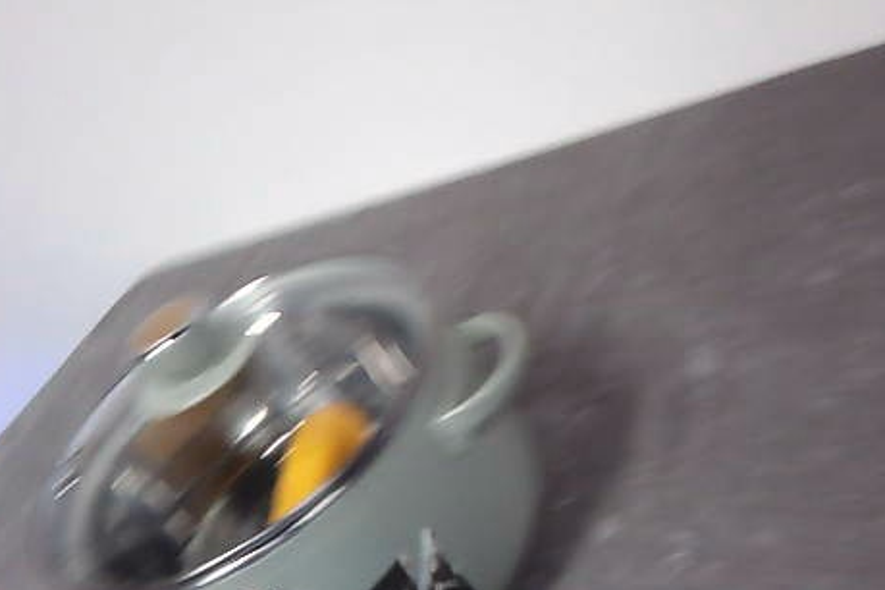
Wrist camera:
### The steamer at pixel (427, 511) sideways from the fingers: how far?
right by 0.3 centimeters

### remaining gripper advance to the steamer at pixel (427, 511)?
22.4 centimeters

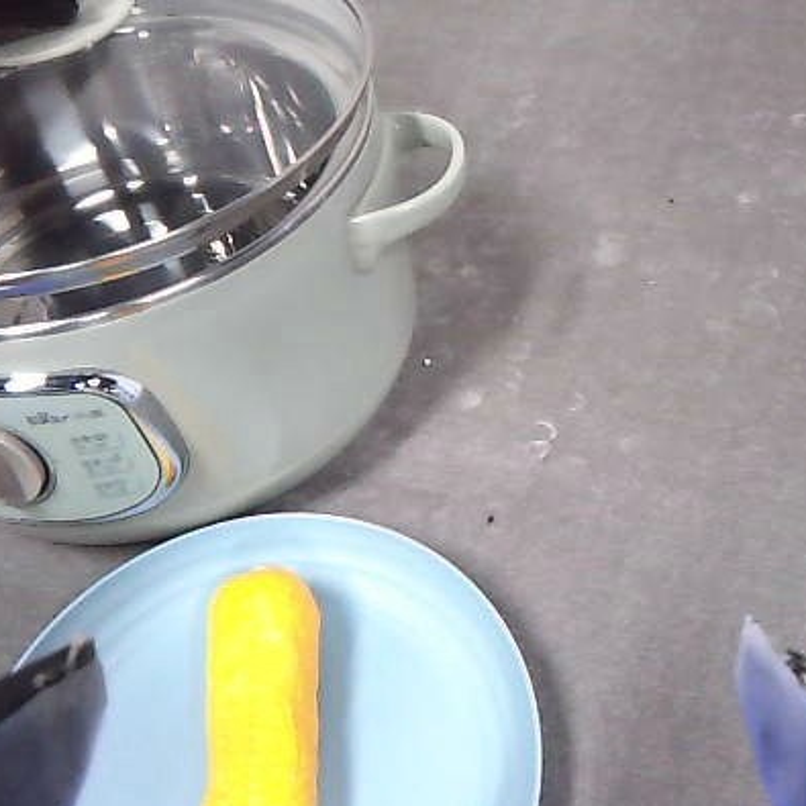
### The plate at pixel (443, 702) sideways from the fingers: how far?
right by 0.6 centimeters

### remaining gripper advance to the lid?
36.5 centimeters

